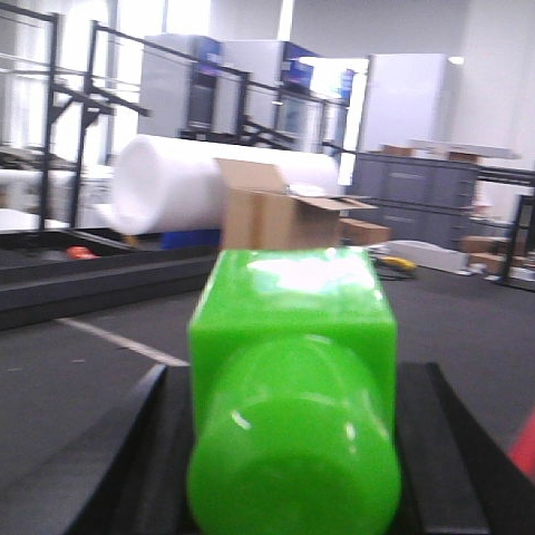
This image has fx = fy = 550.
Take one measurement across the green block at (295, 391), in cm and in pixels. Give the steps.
True size ≈ 3.6 cm
Edge pixels: (193, 391), (395, 391)
Apparent size = 395 - 193 = 202 px
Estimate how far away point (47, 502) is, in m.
0.077
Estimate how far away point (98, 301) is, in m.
1.111
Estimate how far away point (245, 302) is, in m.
0.107
